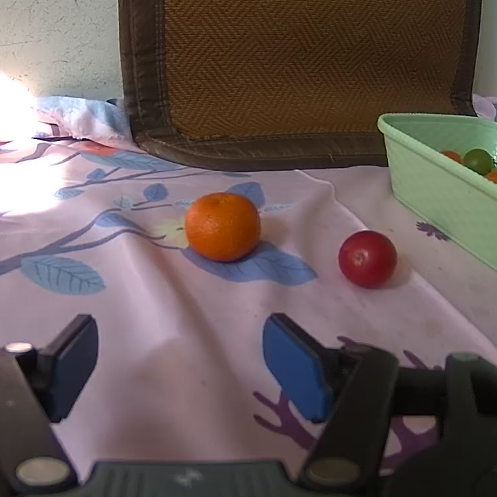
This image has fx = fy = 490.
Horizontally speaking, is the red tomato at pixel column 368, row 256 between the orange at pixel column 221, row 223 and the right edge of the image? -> yes
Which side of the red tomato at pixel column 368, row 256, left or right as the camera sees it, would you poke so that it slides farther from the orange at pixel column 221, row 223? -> left
